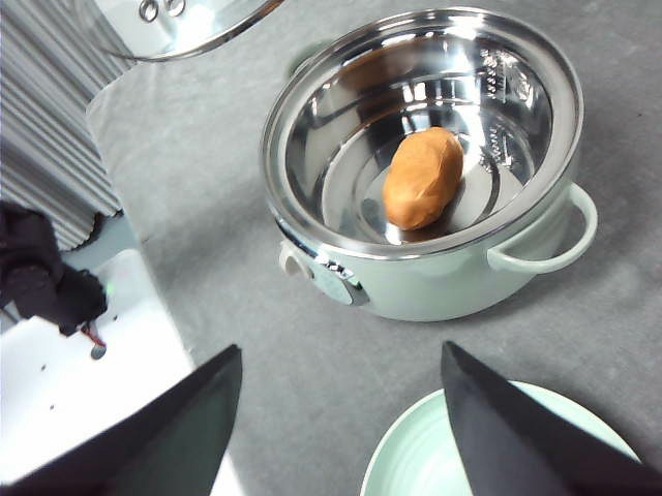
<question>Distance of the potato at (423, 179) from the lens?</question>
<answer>I'd estimate 36.6 centimetres.</answer>
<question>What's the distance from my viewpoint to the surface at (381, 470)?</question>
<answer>Around 35.1 centimetres.</answer>
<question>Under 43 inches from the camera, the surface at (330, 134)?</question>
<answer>Yes.</answer>
